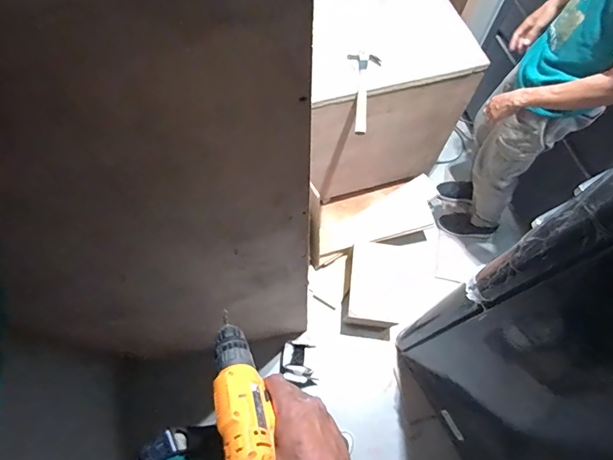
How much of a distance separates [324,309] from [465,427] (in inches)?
26.04

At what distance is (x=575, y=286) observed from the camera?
1199 millimetres

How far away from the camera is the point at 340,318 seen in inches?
64.12

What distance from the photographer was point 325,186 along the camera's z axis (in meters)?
1.58

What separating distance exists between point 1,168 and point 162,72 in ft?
0.54

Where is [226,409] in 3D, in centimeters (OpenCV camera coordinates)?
(-8.4, 18.9, 40.3)

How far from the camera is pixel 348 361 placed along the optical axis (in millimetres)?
1578

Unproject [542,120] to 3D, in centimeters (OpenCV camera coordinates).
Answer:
(65.1, -30.1, 105.8)

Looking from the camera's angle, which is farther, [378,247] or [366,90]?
[378,247]

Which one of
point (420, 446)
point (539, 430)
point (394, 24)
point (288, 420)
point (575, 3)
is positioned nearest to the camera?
point (288, 420)

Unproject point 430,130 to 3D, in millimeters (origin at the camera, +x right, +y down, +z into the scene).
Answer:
(473, -379, 1462)

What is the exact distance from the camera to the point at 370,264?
5.390 ft

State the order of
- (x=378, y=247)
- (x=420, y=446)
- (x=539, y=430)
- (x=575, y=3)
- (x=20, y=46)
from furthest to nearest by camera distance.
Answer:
(x=378, y=247) > (x=420, y=446) > (x=539, y=430) > (x=575, y=3) > (x=20, y=46)

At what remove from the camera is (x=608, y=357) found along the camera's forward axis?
1072 mm

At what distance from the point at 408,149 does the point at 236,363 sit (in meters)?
1.28

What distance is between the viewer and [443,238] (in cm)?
171.2

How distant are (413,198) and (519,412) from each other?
2.907ft

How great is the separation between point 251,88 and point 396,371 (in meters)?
1.44

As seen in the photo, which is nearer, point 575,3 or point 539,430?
point 575,3

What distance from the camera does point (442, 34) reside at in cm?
125.6

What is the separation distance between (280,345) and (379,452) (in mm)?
541

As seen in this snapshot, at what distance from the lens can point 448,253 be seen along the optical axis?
1.72m

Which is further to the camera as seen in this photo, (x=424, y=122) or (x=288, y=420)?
(x=424, y=122)
